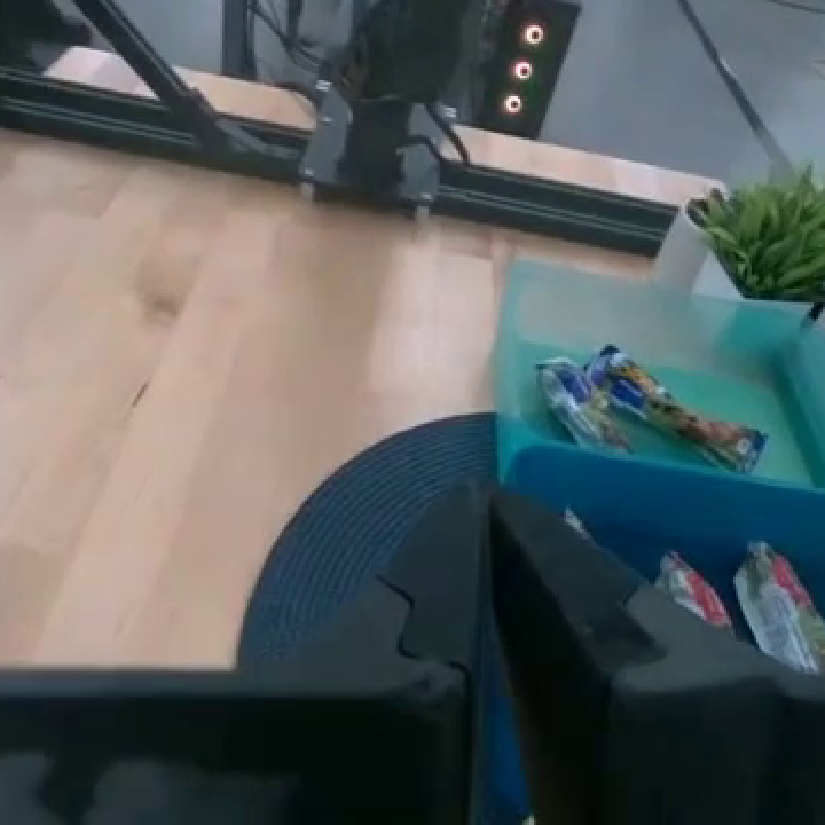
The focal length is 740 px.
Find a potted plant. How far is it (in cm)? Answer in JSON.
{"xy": [764, 248], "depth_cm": 56.8}
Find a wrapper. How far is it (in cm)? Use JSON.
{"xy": [727, 443], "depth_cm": 53.1}
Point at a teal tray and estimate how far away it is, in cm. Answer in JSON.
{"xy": [748, 365], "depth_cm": 62.7}
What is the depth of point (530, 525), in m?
0.092
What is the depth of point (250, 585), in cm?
41.4
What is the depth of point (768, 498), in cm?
44.9
